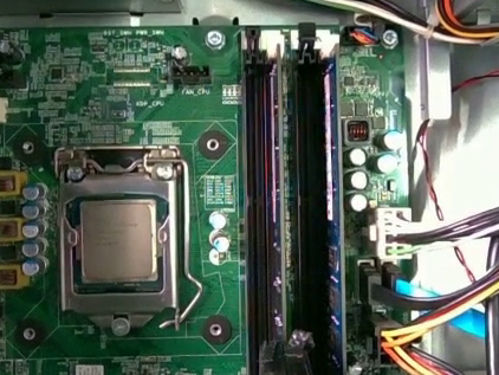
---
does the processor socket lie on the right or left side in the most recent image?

left

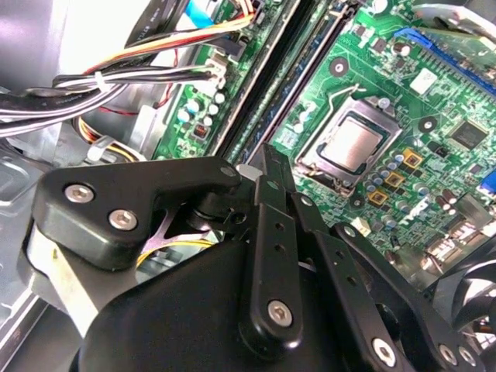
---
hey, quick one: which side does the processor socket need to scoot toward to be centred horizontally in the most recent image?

left

